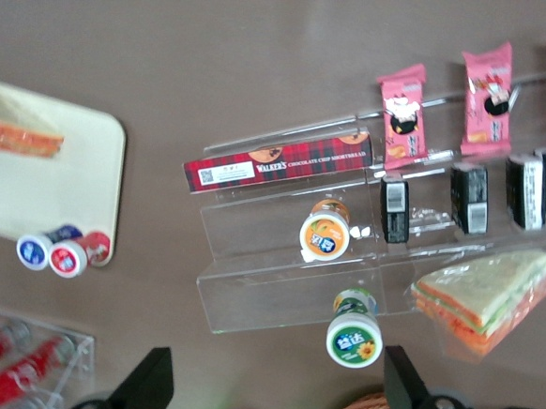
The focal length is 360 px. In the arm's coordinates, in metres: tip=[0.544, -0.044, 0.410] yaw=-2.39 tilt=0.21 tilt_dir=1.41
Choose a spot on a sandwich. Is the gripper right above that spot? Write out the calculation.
Sandwich: pixel (480, 297)
Spot straight below the gripper: (334, 217)
Gap right in the image ~ 0.138 m
Gap up in the image ~ -0.059 m
Image right, in the arm's axes = (cos(yaw), sin(yaw)) = (cos(-2.39), sin(-2.39)) = (-0.731, -0.683)
Image up, in the arm's axes = (-sin(yaw), cos(yaw)) = (0.683, -0.731)
Move = gap right * image right + gap up * image up = 0.138 * (-0.731, -0.683) + (-0.059) * (0.683, -0.731) = (-0.141, -0.051) m
Goal = tip + move = (0.544, -0.044) + (-0.141, -0.051) = (0.403, -0.095) m
Length of the move = sqrt((-0.141)**2 + (-0.051)**2) = 0.150 m
Lined up (within 0.02 m)? 0.150 >= 0.02, so no
